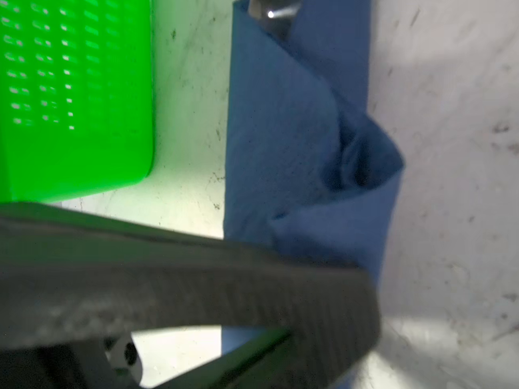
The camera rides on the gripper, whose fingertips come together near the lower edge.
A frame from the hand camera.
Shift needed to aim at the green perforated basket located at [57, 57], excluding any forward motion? left by 120 millimetres, then up by 101 millimetres
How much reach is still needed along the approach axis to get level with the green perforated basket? 118 millimetres
